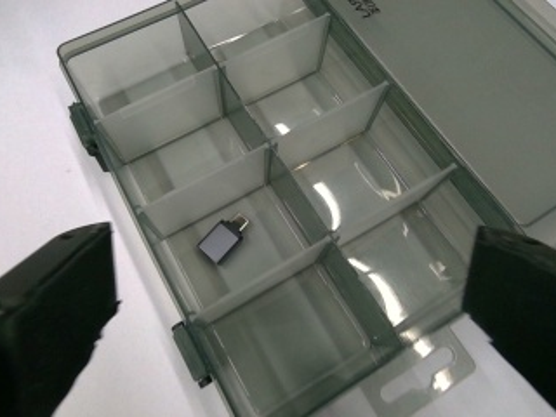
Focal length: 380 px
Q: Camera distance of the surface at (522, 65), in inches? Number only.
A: 9.2
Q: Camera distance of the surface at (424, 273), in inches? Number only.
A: 7.5
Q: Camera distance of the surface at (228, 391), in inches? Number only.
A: 5.2
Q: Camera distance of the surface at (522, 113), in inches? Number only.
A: 8.8
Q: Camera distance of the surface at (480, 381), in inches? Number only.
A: 7.0
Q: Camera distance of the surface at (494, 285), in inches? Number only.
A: 3.3
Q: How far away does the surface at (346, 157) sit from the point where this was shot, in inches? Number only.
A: 8.2
